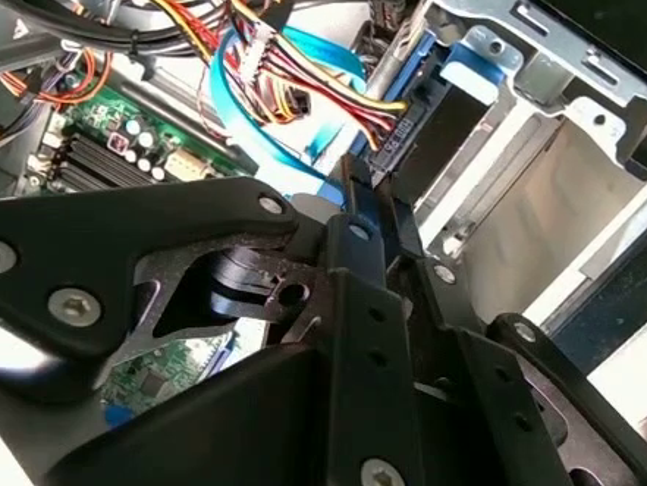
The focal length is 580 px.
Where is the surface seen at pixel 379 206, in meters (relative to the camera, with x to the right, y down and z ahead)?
(0.014, -0.009, 0.150)

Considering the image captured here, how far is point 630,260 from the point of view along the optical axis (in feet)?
0.529

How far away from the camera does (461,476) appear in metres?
0.080

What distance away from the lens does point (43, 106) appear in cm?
33.0

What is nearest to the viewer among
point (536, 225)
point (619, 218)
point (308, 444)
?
point (308, 444)

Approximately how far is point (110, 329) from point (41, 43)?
26.5 centimetres

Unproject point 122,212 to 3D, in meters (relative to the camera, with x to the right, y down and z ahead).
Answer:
(-0.032, -0.005, 0.092)

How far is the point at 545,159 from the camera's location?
0.301 meters

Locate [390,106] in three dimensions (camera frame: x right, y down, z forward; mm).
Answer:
(19, -39, 167)

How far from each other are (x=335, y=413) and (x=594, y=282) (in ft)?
0.410

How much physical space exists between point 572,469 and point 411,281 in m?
0.047

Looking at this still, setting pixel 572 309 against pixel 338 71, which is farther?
pixel 338 71

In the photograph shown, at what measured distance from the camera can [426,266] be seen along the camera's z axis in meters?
0.129

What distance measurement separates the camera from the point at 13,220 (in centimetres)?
8.0

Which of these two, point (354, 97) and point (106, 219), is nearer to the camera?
point (106, 219)

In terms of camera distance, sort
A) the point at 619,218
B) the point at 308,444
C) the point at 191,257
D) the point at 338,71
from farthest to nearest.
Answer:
the point at 338,71 > the point at 619,218 > the point at 191,257 > the point at 308,444

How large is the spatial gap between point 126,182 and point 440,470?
0.302m

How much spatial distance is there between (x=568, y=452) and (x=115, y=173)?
300mm

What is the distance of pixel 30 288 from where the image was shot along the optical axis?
0.235 feet

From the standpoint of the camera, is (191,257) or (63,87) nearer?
(191,257)

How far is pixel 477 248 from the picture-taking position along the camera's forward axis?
12.90 inches

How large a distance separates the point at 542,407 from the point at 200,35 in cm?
20.3

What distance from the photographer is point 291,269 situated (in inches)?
4.46
